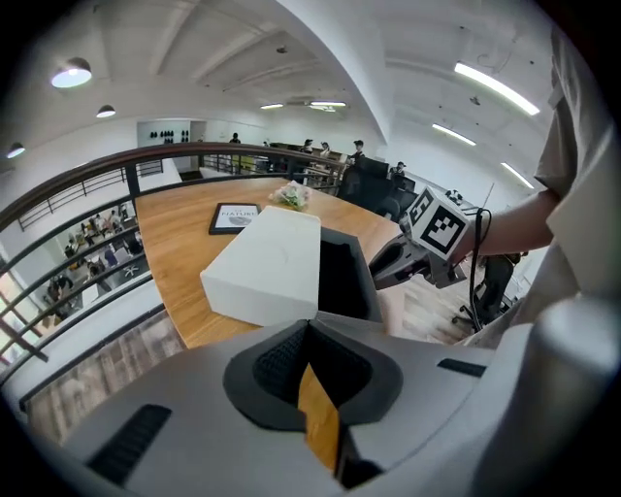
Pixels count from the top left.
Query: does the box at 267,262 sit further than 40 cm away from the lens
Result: no
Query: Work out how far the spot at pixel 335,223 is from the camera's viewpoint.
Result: 55.6 cm
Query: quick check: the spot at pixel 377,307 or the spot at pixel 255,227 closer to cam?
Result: the spot at pixel 377,307
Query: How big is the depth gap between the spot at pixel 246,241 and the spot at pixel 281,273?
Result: 3.5 cm
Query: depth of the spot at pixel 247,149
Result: 86.1 cm
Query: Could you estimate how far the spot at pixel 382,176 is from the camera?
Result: 112.0 cm
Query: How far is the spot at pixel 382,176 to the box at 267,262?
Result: 133.3 cm
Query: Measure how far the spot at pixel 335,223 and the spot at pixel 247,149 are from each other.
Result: 85.0 cm
